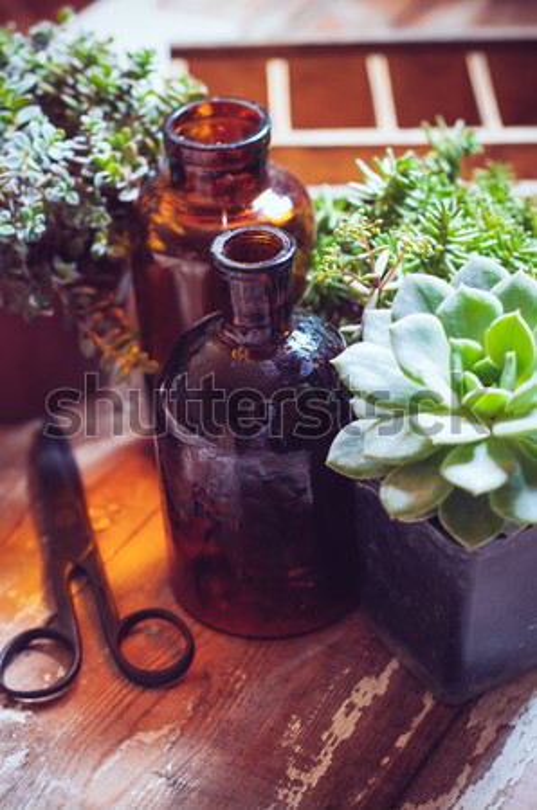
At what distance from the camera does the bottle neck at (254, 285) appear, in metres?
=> approx. 0.633 m
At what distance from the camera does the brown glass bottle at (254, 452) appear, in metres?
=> approx. 0.653 m
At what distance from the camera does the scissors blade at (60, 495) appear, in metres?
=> approx. 0.749 m
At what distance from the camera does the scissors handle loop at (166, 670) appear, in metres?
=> approx. 0.677 m
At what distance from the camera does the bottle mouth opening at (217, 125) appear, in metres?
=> approx. 0.718 m
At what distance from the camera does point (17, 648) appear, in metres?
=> approx. 0.689 m
